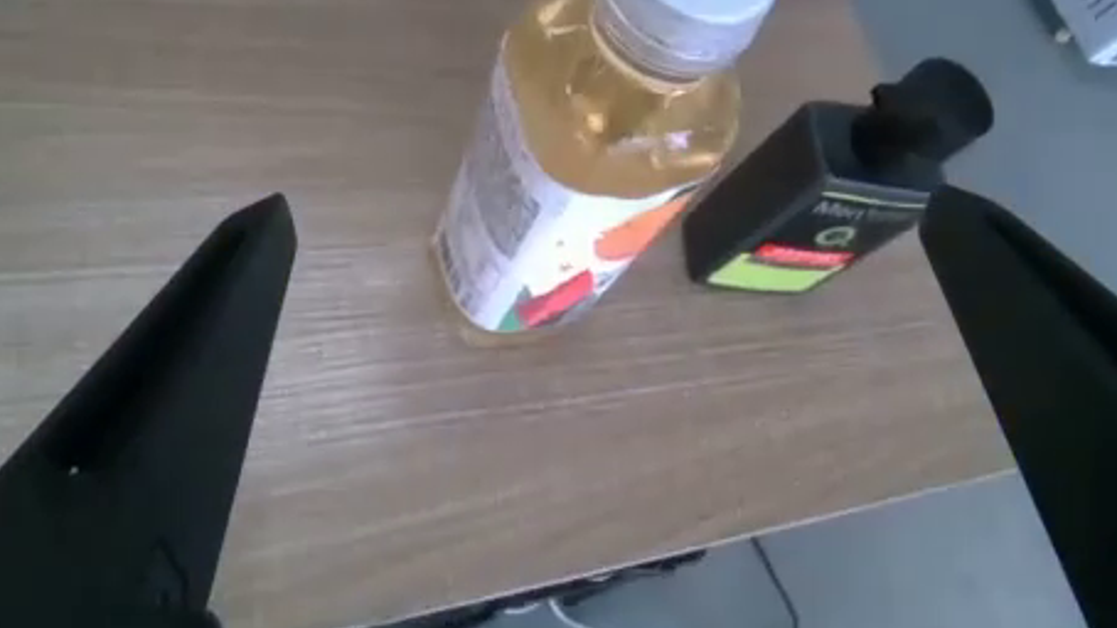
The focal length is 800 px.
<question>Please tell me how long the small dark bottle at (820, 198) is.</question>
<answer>144 millimetres</answer>
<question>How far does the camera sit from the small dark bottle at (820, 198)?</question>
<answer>298 millimetres</answer>
